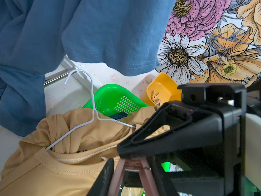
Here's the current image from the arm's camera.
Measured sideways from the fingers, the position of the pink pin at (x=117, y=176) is 1.1 cm to the left.
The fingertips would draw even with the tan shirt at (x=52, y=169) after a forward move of 4.9 cm.
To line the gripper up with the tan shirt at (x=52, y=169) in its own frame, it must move 8.0 cm down.
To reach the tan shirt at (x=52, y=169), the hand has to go left.
